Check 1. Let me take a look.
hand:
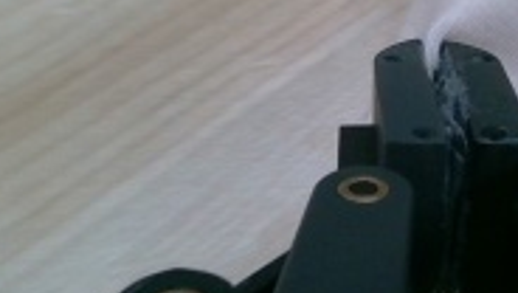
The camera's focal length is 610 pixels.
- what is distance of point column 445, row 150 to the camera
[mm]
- The photo places point column 445, row 150 at a depth of 75 mm.
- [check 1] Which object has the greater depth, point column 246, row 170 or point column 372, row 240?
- Comparing point column 246, row 170 with point column 372, row 240, the object at greater depth is point column 246, row 170.
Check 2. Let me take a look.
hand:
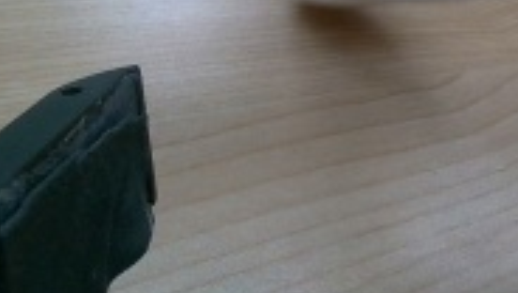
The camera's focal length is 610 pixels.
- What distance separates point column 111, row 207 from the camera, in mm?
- Relative to the camera, point column 111, row 207 sits at a depth of 86 mm.
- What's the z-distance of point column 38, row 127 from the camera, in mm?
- The z-distance from the camera to point column 38, row 127 is 77 mm.
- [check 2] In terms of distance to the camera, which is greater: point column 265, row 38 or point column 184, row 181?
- Of point column 265, row 38 and point column 184, row 181, the more remote from the camera is point column 265, row 38.
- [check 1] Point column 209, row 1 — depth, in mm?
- From where the picture was taken, point column 209, row 1 is about 137 mm away.
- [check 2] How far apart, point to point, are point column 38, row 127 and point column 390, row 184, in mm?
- distance from point column 38, row 127 to point column 390, row 184 is roughly 93 mm
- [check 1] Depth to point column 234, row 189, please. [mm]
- The photo places point column 234, row 189 at a depth of 119 mm.
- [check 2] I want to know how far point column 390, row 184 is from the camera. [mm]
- Relative to the camera, point column 390, row 184 sits at a depth of 149 mm.
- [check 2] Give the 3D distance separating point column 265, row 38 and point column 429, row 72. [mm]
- A string stretched from point column 265, row 38 to point column 429, row 72 would measure 50 mm.
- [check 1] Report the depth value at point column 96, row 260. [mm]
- Point column 96, row 260 lies at roughly 114 mm from the camera.
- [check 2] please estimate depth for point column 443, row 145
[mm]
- In camera coordinates, point column 443, row 145 has a depth of 160 mm.
